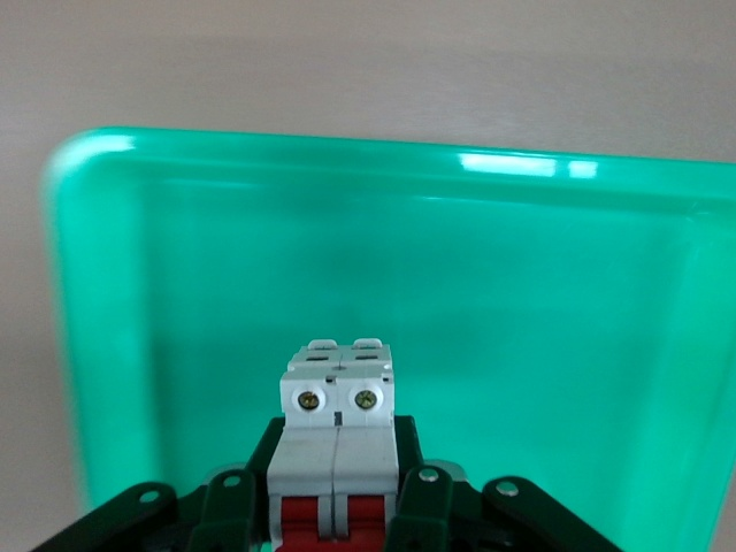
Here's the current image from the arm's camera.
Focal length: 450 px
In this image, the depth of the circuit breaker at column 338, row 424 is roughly 5.4 inches.
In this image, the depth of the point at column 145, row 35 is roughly 8.4 inches.
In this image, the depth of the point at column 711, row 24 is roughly 7.6 inches.
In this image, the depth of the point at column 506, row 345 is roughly 9.3 inches.
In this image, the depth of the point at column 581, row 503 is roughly 10.1 inches.
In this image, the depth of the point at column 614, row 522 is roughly 10.1 inches.
